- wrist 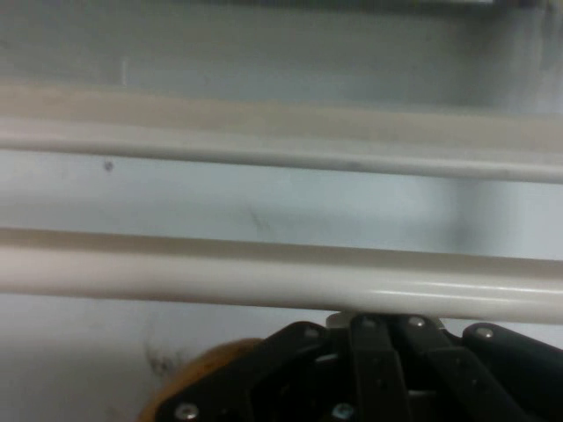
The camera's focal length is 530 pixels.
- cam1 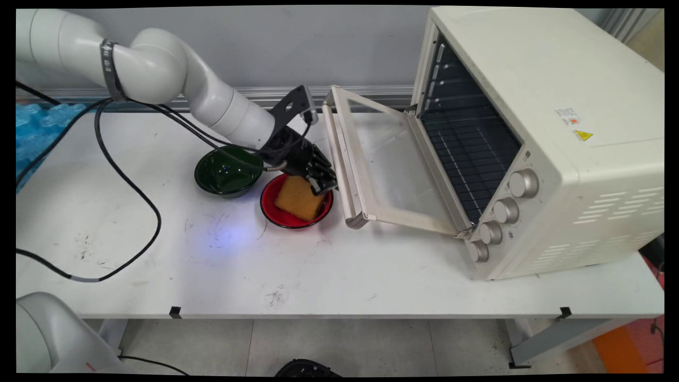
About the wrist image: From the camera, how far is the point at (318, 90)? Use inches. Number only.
14.2
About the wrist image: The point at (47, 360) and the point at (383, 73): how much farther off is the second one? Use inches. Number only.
3.5
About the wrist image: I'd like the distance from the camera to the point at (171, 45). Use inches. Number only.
14.5
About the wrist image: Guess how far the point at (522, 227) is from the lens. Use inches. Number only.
12.9
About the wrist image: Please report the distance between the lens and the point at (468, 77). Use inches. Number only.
14.6
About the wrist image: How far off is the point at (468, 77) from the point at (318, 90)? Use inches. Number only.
4.2
